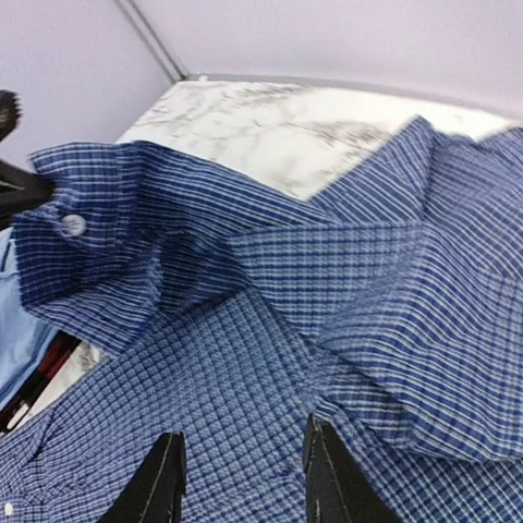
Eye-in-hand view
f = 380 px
Distance from the claw tips to the fabric at (403,305) is estimated at 11.8 cm.
